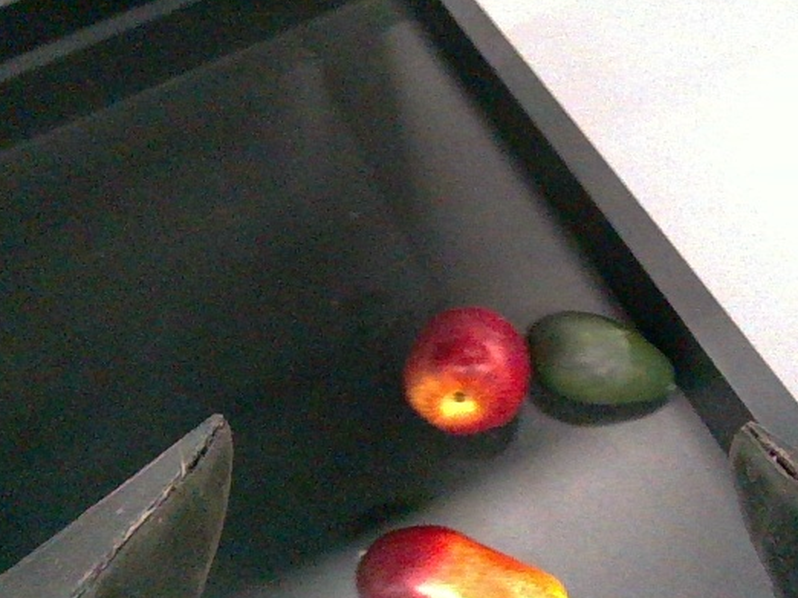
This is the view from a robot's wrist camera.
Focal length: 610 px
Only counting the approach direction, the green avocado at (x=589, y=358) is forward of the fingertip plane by 236 mm.
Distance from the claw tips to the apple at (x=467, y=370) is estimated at 262 mm.
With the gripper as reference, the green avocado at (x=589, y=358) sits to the right.
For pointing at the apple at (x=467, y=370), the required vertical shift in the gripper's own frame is down.
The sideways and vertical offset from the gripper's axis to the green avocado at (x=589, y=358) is 89 mm right and 149 mm down.
